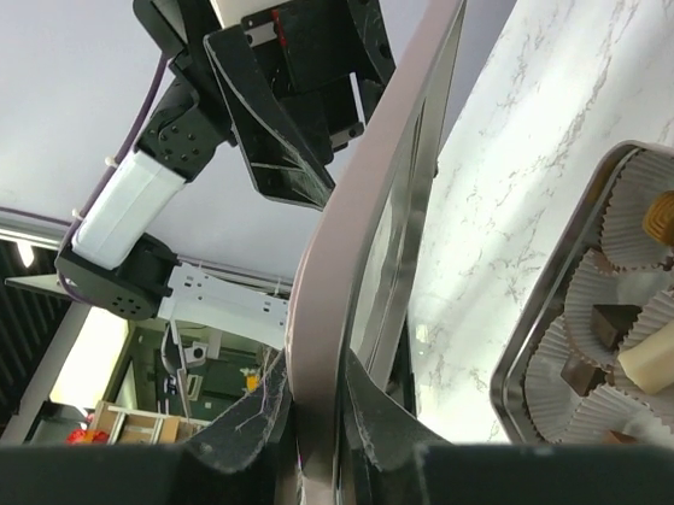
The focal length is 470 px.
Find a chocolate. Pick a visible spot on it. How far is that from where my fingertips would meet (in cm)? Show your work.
Where the fingertips would meet: pixel (318, 356), depth ≈ 14.9 cm
Chocolate: pixel (611, 322), depth ≈ 25.8 cm
Ahead = object depth − fingertip depth = 25.8 − 14.9 = 10.9 cm
Right of the fingertips ≈ 16.1 cm
Down from the fingertips ≈ -0.3 cm
Distance = √(ahead² + right² + down²) = √(10.9² + 16.1² + (-0.3)²) = 19.4 cm
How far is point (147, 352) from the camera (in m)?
4.036
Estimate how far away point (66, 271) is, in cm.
51.5
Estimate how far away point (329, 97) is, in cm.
31.2
